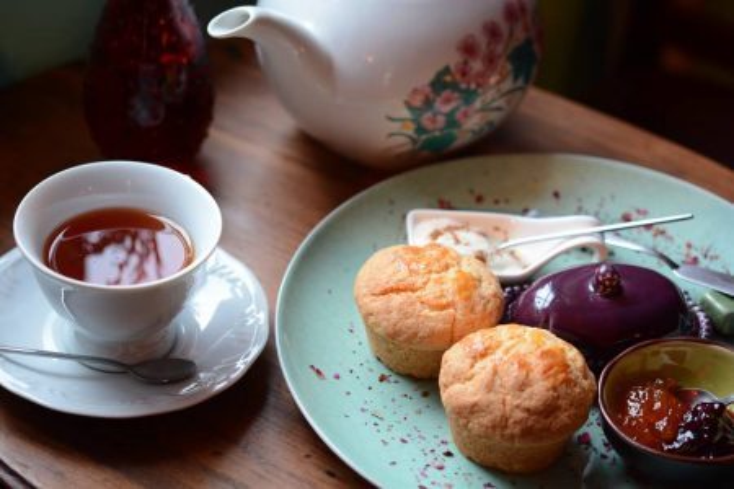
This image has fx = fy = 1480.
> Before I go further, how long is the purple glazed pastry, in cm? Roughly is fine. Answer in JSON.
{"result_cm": 8}
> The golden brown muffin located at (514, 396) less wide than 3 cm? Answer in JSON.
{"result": false}
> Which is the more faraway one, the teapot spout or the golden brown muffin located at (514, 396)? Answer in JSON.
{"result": "teapot spout"}
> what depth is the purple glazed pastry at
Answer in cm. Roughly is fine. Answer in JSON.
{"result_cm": 70}
